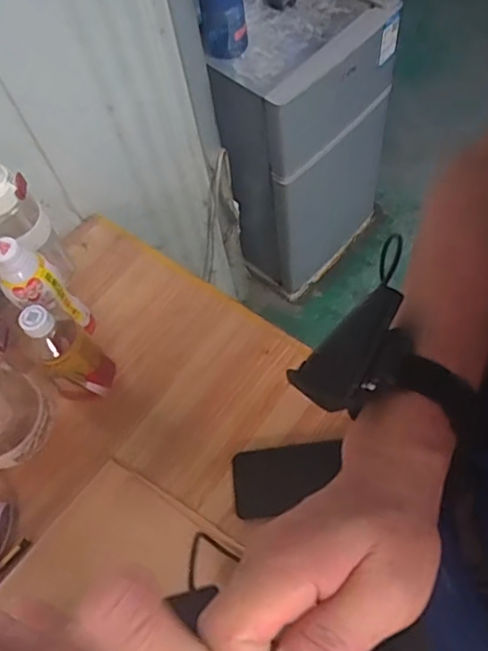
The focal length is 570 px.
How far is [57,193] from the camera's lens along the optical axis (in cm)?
84.3

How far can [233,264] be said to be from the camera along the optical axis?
1.383 meters

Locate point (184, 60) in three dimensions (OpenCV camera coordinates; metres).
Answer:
(-0.092, -0.414, 0.877)

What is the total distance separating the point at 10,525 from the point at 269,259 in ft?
3.296

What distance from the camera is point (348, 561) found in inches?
9.66

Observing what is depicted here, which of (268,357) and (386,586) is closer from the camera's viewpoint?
(386,586)

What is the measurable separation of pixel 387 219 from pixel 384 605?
154.1 cm

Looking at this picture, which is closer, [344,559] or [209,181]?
[344,559]

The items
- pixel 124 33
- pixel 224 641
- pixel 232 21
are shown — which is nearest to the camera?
pixel 224 641

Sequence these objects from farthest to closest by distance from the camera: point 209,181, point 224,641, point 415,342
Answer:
point 209,181, point 415,342, point 224,641

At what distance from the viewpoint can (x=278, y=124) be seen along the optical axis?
1047mm

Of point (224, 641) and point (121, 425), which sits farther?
point (121, 425)

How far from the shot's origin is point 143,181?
0.969m

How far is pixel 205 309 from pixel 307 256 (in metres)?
0.765

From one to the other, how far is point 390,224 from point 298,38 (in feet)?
2.369

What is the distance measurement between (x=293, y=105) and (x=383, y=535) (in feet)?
2.954

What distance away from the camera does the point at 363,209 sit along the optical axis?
154.2cm

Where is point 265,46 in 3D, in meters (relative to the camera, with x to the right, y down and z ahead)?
(0.041, -0.534, 1.063)

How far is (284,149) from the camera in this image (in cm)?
110.0

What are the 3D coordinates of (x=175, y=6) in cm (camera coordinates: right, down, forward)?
(-9.6, -45.2, 79.3)

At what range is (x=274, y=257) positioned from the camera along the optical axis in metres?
1.539

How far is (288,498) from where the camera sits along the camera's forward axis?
2.231ft

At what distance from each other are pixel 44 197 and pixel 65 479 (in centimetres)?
39.2
